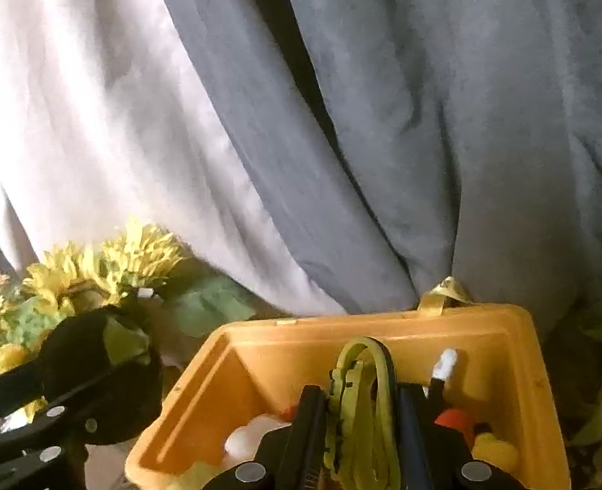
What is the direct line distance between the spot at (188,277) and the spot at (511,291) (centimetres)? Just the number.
32.6
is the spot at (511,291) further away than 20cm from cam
Yes
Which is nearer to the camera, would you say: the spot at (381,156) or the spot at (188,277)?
spot at (381,156)
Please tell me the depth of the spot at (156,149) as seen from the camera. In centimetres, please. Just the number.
39.5
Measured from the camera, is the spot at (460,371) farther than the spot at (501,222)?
Yes
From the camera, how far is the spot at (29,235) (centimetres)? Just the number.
49.6
